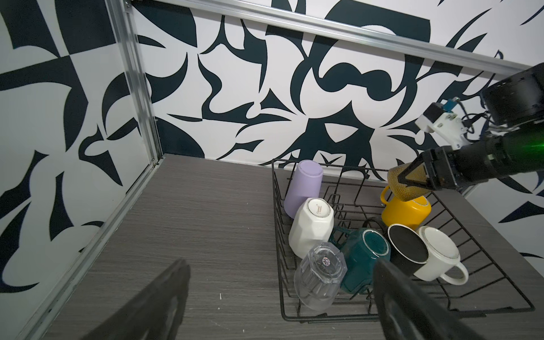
What direction, left or right, puts the gripper in line with the white mug at (310, 231)?
1. left
2. right
Answer: 2
Do you know how far the fingertips are from the teal mug at (365, 247)?
1. 13.1 cm
2. 133.4 cm
3. 61.5 cm
4. 28.4 cm
Answer: 4
How far ahead of your fingertips is the white mug at (310, 231), counting only the way the gripper faces?
1. 4.6 cm
2. 42.0 cm
3. 20.0 cm
4. 9.6 cm
Answer: 3
